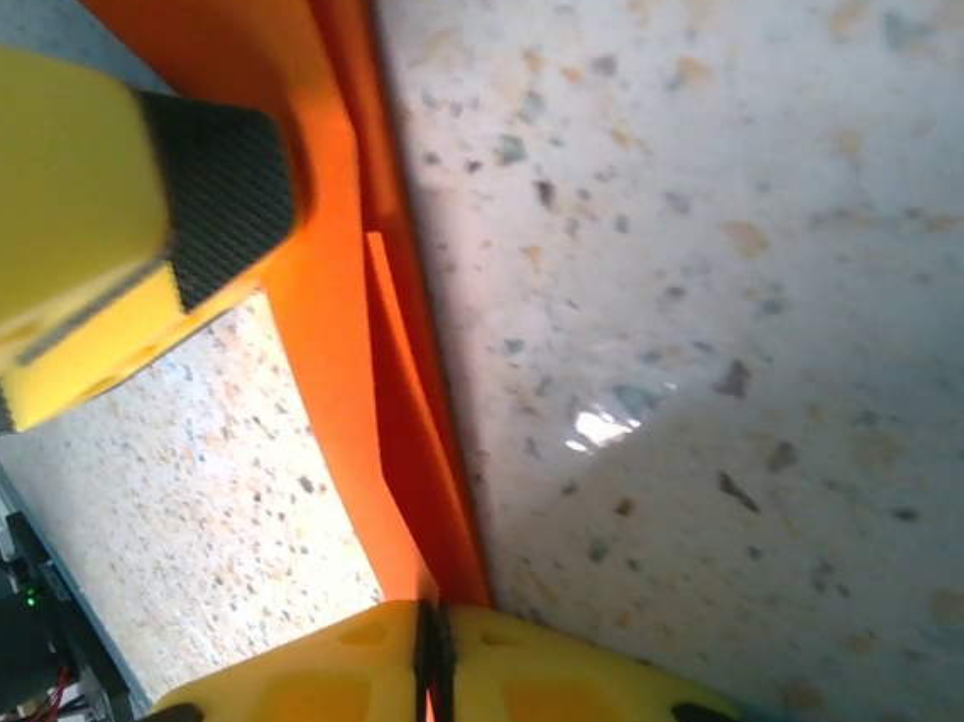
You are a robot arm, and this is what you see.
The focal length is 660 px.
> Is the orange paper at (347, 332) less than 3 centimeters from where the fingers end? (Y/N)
N
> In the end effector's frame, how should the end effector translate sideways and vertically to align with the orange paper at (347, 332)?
1.2 centimeters left, 4.0 centimeters up
